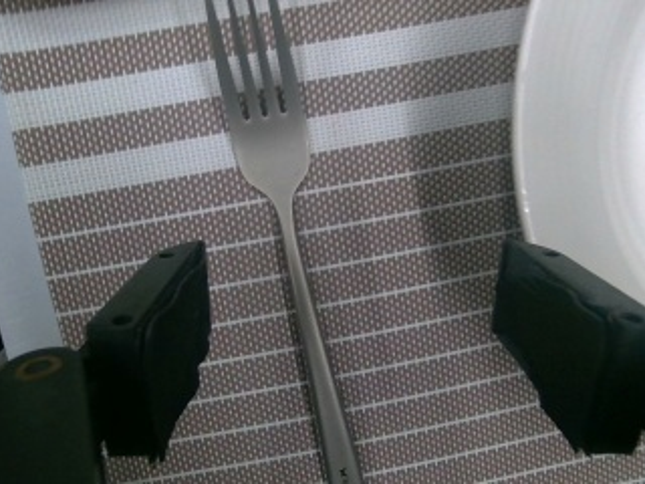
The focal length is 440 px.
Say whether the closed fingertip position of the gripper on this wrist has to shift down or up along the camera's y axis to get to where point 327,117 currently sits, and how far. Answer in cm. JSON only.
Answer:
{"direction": "up", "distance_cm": 4.7}

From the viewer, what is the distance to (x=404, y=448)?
0.16 m

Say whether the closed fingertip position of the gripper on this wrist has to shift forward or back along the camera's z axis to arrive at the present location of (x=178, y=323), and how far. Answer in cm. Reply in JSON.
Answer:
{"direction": "back", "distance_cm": 3.3}

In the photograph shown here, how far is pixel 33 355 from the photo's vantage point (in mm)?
66

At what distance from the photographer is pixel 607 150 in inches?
5.29

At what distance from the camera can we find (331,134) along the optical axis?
0.14m

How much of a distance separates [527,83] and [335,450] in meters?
0.13

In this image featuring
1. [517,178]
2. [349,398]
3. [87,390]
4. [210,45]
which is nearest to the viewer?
[87,390]

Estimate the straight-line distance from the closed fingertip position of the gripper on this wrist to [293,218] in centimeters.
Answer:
3.9

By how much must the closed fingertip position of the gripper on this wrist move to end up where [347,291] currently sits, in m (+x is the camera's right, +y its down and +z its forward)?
(0.002, 0.011, 0.039)

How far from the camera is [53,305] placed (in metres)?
0.15

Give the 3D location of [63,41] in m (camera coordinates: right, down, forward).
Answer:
(-0.080, -0.062, 0.133)

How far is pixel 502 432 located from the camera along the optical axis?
0.537 ft

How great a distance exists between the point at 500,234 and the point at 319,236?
63 mm

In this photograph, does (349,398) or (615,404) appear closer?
(615,404)

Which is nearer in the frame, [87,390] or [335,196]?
[87,390]

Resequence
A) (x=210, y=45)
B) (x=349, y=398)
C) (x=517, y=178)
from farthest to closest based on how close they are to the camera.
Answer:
1. (x=349, y=398)
2. (x=210, y=45)
3. (x=517, y=178)

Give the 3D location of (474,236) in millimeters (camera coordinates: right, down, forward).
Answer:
(52, -2, 152)

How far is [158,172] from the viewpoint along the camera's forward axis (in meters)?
0.14

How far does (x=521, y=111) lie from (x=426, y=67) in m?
0.04

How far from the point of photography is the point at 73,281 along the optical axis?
0.475 feet

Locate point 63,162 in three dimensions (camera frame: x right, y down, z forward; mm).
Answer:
(-83, -26, 138)

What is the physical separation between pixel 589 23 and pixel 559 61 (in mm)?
14

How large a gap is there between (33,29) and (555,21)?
150 millimetres

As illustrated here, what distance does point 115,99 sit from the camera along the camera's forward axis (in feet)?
0.45

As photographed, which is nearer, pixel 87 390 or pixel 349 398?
pixel 87 390
